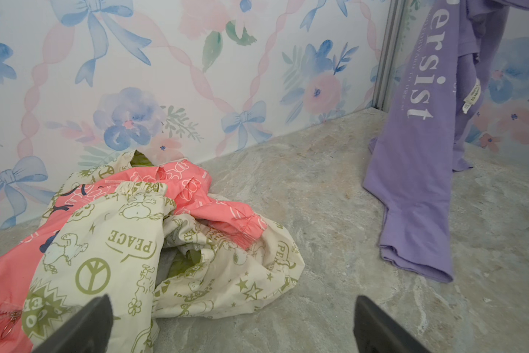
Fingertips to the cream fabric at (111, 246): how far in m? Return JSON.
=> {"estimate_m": 0.215}
